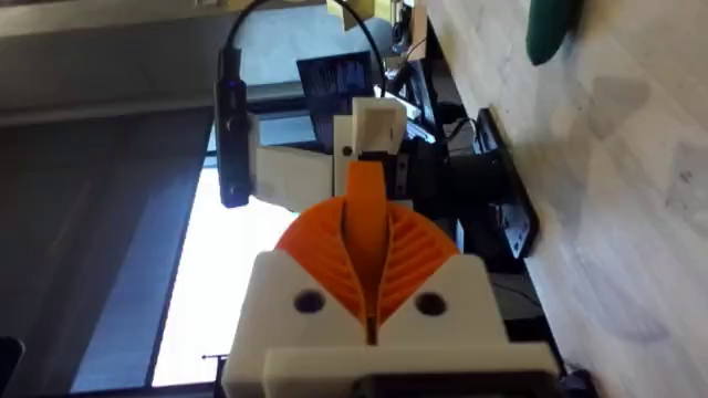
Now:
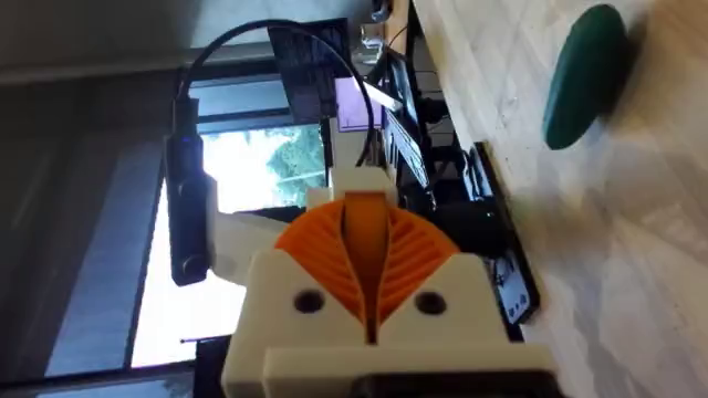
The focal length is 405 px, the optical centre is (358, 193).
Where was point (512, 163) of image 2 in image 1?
[512, 112]
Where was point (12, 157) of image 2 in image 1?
[56, 184]
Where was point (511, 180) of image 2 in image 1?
[512, 129]
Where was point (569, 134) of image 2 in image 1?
[549, 45]
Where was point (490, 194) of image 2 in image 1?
[495, 147]
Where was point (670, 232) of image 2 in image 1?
[624, 98]
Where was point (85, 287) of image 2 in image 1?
[114, 308]
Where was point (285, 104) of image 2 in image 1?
[312, 136]
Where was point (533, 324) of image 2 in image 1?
[536, 253]
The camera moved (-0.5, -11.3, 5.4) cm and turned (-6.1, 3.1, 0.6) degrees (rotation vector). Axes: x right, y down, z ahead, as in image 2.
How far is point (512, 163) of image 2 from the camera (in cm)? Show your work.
Same point in image 1: (512, 112)
Lens distortion: small
With the camera's turn undone = (512, 112) rotated by (6.1, -3.1, -0.6) degrees = (490, 66)
Shift in y = 66 − 163 = -97 px
Pixels from centre = 66 − 193 = -127 px
Depth = (focal length × move down − pixels from centre × move ahead) ÷ shift = (405 × (-11.3) − (-127) × 5.4) ÷ (-97) = (-4576.5 − (-685.8)) ÷ (-97) = -3890.7 ÷ (-97) = 40.1 cm
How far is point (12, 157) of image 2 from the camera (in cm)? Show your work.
Same point in image 1: (56, 184)
Lens distortion: small
With the camera's turn undone = (56, 184) rotated by (6.1, -3.1, -0.6) degrees = (18, 143)
Shift in y = 143 − 157 = -14 px
Pixels from centre = 143 − 193 = -50 px
Depth = (focal length × move down − pixels from centre × move ahead) ÷ shift = (405 × (-11.3) − (-50) × 5.4) ÷ (-14) = (-4576.5 − (-270)) ÷ (-14) = -4306.5 ÷ (-14) = 307.6 cm
